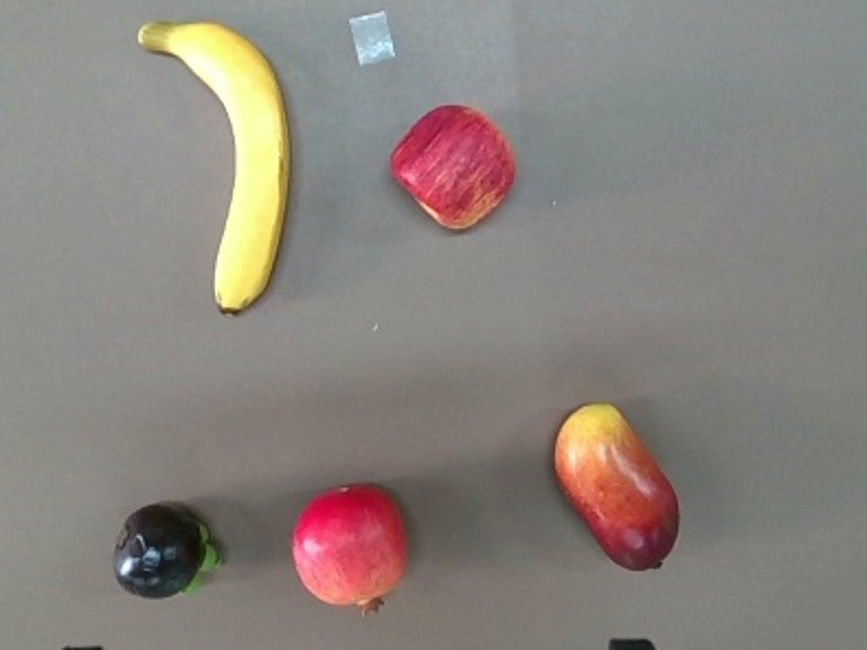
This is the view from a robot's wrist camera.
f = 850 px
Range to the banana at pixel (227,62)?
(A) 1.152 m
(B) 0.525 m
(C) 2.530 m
B
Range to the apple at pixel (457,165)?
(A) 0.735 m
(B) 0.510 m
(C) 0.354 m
B
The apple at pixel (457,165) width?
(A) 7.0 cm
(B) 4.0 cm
A
